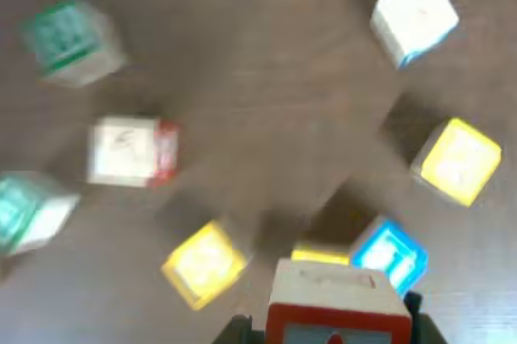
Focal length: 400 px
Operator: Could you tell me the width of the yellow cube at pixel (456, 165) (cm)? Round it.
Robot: 3 cm
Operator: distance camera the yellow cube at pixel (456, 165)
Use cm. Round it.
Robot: 20 cm
